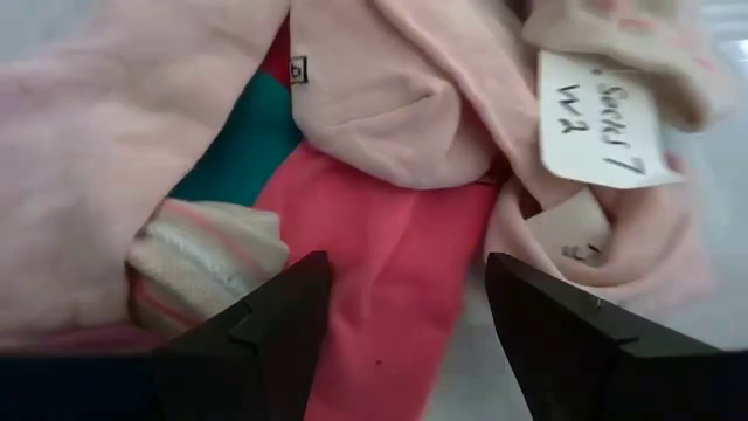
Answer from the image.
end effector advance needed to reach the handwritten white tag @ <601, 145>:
0.008 m.
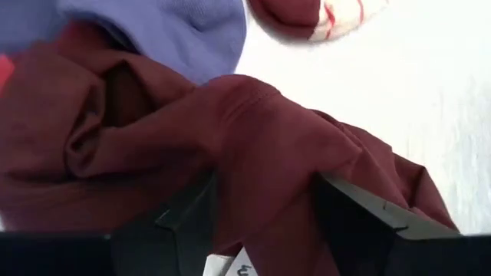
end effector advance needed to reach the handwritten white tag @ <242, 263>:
0.007 m.
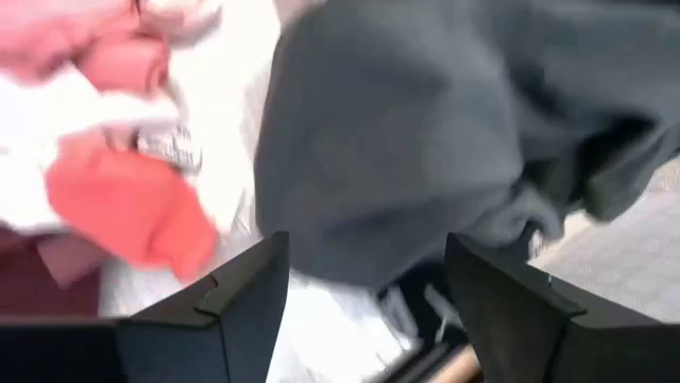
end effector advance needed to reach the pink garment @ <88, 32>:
0.183 m.
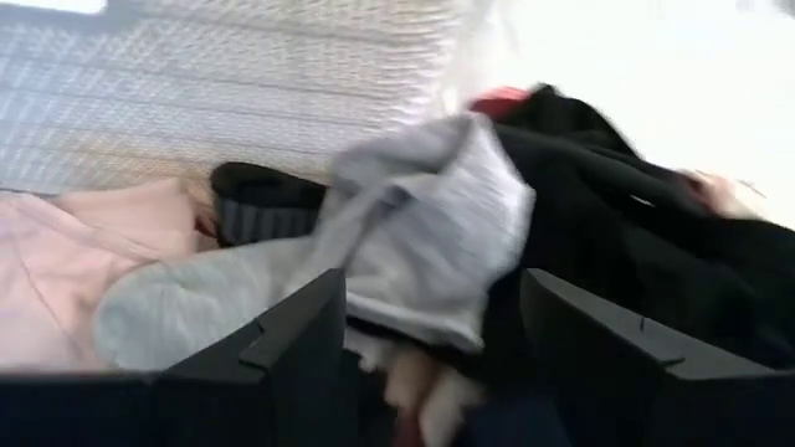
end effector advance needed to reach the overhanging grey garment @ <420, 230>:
0.059 m.
